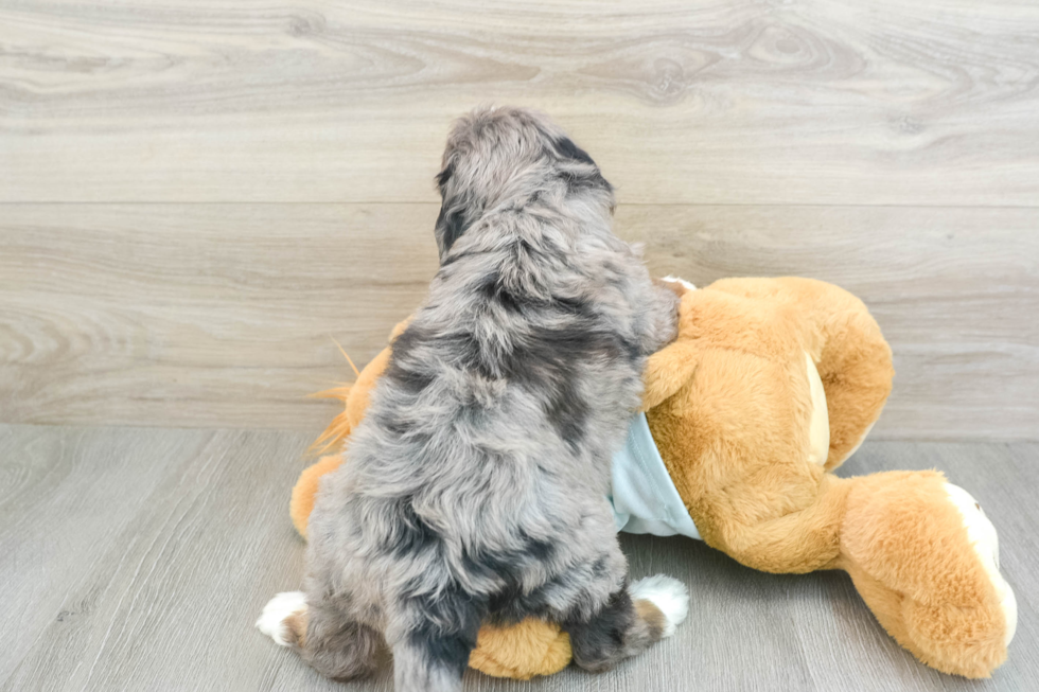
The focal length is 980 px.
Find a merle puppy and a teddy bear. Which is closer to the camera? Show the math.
Merle puppy: at (495, 430), depth ≈ 46.7 cm
Teddy bear: at (772, 474), depth ≈ 53.3 cm
Comparison: 46.7 < 53.3
Closer to the camera: merle puppy
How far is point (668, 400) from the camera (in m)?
0.544
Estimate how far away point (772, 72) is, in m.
0.627
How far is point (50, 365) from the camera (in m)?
0.751
